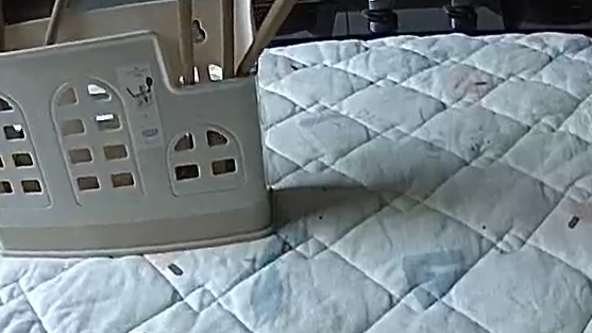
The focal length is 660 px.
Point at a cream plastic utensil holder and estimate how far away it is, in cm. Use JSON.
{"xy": [90, 152], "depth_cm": 38.9}
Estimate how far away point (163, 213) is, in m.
0.409
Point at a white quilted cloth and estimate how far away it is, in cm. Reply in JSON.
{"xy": [497, 278], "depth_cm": 34.9}
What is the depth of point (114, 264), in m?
0.411
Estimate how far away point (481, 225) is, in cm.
39.2
